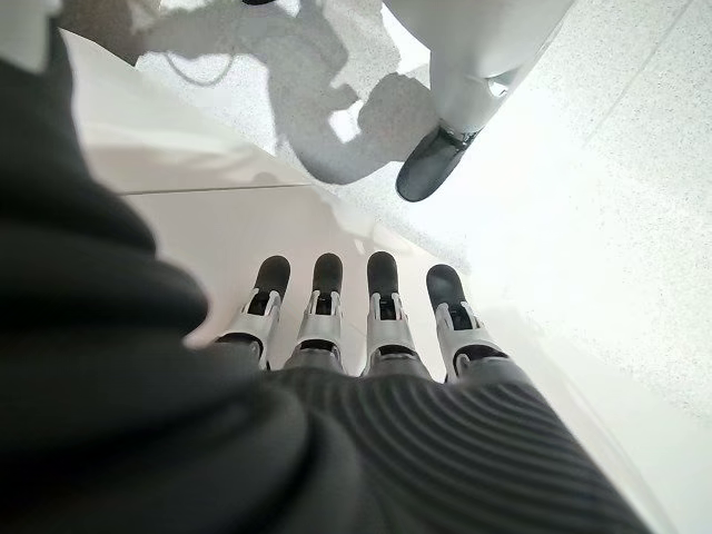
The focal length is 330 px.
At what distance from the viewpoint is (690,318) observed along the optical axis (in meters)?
0.527

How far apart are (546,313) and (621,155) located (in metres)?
0.270

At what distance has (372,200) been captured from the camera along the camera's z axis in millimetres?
595

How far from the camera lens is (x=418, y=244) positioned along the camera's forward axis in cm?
59.2

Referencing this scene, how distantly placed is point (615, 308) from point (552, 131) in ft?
1.021

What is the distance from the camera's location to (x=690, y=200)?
1.617ft

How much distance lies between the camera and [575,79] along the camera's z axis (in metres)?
0.494

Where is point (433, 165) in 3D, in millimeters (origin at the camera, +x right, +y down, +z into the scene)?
(167, -166, 527)

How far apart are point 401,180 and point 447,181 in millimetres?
80

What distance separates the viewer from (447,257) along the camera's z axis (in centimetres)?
59.1

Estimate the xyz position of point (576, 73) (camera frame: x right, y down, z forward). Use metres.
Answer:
(0.373, -0.293, 0.492)

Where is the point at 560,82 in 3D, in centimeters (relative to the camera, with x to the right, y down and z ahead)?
(35.1, -28.2, 49.9)

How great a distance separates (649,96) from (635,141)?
66mm

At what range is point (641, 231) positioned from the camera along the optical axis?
0.518 metres

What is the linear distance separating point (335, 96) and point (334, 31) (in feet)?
0.284

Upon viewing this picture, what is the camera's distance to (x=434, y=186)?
54.7 centimetres

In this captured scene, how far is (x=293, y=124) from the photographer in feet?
1.800

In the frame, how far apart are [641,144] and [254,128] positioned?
0.602 meters
